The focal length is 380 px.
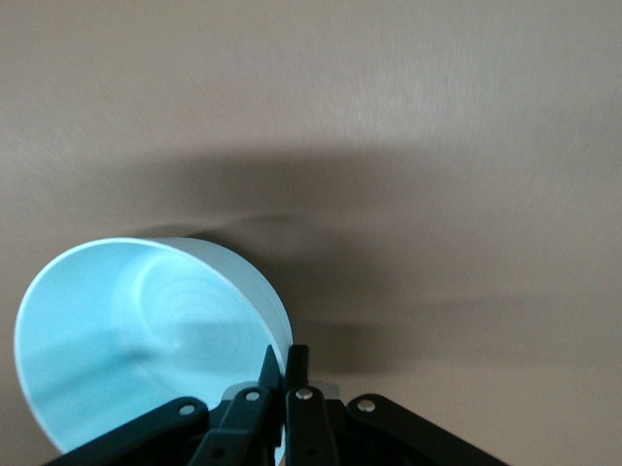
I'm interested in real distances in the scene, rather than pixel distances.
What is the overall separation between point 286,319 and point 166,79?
0.119m

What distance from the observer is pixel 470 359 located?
0.579 feet

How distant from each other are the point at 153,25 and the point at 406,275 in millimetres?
154

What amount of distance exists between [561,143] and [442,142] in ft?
0.154

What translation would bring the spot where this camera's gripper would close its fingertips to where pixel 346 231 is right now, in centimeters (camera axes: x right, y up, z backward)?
(2.6, 6.1, -0.5)

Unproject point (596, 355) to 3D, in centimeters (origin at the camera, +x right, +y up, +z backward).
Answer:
(12.9, -5.5, -16.9)

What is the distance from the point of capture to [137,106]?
0.544 feet

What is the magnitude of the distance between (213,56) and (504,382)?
0.198 m

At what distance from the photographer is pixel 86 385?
0.174 m

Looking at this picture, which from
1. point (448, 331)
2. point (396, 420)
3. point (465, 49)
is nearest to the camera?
point (396, 420)

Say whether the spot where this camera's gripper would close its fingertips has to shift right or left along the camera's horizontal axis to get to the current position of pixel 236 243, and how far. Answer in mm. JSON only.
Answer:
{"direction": "left", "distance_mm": 25}

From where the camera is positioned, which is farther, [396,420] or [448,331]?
[448,331]

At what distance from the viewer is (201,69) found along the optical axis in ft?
0.522

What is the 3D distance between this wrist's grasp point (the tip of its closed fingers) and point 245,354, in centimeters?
3.8

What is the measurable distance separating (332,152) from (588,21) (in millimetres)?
107

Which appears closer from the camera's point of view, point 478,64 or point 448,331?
point 478,64

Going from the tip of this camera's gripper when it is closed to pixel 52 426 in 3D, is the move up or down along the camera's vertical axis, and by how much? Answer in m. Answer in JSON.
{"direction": "down", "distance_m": 0.022}

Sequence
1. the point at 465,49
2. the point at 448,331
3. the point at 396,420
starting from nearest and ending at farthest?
the point at 396,420, the point at 465,49, the point at 448,331

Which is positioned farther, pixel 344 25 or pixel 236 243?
pixel 236 243

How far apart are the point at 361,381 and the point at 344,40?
0.510 feet

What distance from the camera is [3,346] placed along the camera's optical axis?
0.670ft

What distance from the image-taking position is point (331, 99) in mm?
156

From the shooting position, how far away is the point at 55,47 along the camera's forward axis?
16.4 centimetres

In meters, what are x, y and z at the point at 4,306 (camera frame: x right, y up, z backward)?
(-0.164, -0.038, -0.198)

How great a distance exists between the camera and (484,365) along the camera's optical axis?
0.579 feet

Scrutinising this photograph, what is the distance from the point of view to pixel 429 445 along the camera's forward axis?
94 mm

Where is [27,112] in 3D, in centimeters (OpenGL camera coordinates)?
(-13.2, 5.7, -17.2)
